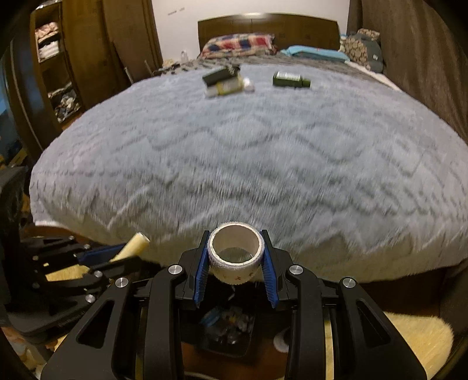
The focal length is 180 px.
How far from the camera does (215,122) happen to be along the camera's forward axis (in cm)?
21.7

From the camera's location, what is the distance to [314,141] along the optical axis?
0.553 feet

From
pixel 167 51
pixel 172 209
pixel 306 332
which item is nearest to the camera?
pixel 306 332

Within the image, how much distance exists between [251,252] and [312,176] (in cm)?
8.7

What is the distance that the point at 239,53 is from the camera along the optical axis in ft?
3.873

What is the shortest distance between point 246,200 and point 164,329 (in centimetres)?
12.8

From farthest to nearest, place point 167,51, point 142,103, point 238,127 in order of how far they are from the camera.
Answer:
point 167,51
point 142,103
point 238,127

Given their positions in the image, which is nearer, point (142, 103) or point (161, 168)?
point (161, 168)

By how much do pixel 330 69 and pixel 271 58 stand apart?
446 millimetres

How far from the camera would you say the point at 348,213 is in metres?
0.137

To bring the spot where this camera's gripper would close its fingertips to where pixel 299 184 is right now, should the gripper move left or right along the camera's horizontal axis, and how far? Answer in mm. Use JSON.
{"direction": "right", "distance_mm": 58}

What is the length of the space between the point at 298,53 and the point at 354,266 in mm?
1580

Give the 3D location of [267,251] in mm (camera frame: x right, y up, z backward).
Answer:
(19, -32, -92)

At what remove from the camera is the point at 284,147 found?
17.0cm

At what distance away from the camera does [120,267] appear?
0.124 meters

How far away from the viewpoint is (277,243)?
15.8 centimetres

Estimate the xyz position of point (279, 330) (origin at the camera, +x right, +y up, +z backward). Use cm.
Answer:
(13.8, -40.4, -39.4)

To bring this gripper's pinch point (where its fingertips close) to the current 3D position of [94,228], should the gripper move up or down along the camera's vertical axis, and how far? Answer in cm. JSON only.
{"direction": "down", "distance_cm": 2.7}

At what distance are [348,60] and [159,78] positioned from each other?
1538mm

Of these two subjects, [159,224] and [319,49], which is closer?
[159,224]

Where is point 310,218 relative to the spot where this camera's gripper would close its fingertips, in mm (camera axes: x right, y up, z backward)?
(67, 13, -17)

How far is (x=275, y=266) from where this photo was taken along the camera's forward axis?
79 millimetres

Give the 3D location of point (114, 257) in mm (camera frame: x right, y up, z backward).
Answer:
(-117, -65, -143)

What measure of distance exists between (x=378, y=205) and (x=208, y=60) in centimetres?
157.3

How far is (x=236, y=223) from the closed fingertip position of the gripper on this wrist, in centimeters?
2.6

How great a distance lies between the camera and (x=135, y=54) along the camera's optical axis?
1180mm

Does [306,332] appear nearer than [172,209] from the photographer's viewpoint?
Yes
